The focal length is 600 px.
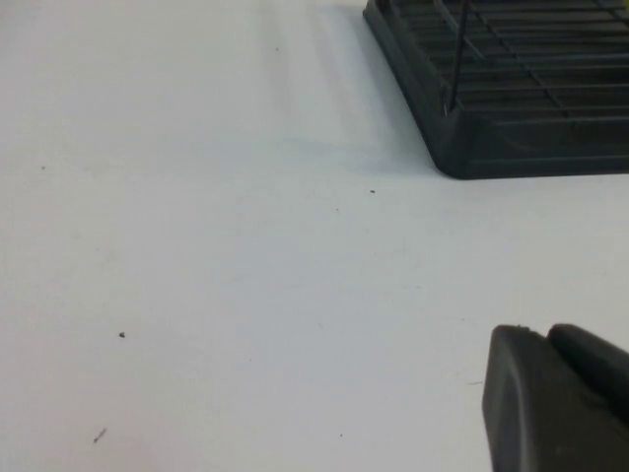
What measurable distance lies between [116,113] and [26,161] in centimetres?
8.8

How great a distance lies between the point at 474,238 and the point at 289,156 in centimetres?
15.2

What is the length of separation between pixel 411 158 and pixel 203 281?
7.29 inches

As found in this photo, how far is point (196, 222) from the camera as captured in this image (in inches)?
15.03

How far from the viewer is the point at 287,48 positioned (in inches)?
23.81

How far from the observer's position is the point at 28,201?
404 millimetres

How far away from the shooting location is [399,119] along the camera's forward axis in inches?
19.01

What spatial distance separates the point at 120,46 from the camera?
0.616 m

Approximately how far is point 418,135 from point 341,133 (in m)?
0.059

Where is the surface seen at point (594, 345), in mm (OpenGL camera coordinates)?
(48, -19, -104)

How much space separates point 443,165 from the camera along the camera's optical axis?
1.356 ft

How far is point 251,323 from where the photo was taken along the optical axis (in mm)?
313

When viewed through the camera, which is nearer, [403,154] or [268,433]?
[268,433]

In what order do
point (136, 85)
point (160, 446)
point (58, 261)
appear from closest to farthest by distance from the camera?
point (160, 446), point (58, 261), point (136, 85)

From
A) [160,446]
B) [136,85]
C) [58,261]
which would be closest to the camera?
[160,446]

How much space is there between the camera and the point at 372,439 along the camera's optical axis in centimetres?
25.8

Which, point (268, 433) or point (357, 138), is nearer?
point (268, 433)

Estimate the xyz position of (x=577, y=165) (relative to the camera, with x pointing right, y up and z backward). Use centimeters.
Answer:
(18.1, 4.9, -41.7)

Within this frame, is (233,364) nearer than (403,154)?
Yes

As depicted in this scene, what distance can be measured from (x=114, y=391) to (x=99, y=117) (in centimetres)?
28.7

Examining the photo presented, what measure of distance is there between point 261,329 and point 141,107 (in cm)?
28.1

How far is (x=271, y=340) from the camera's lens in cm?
30.3

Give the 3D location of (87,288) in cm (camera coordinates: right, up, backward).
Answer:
(-12.8, -2.9, -33.6)
